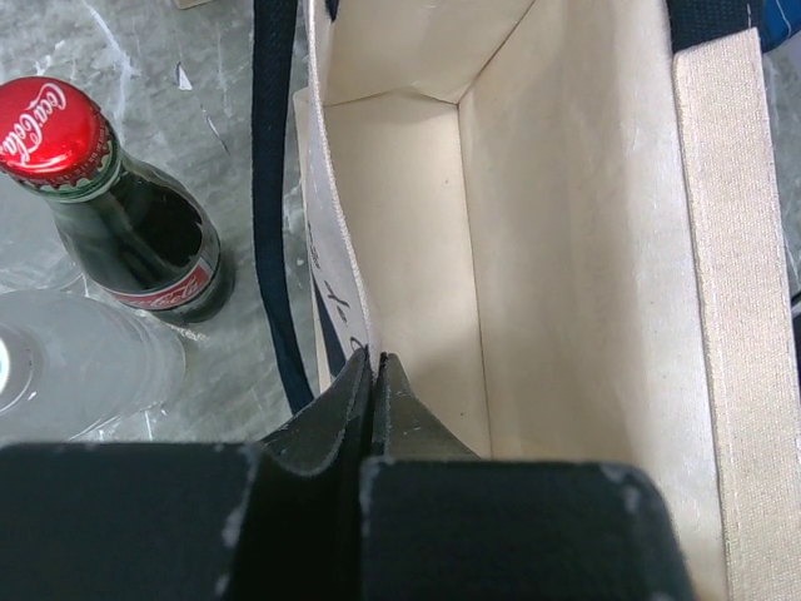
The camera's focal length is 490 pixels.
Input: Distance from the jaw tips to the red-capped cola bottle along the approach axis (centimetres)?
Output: 4.7 centimetres
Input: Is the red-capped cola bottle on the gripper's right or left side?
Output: left
